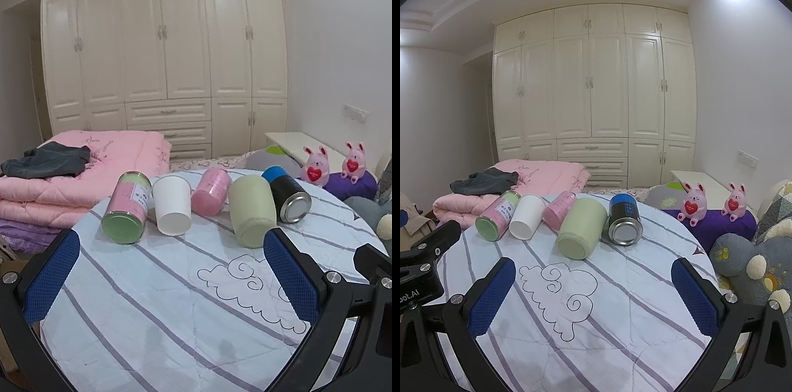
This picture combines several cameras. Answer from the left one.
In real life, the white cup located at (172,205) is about 10.6 cm long.
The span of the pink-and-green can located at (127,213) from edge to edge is 6.1 cm.
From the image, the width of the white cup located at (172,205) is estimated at 5.9 cm.
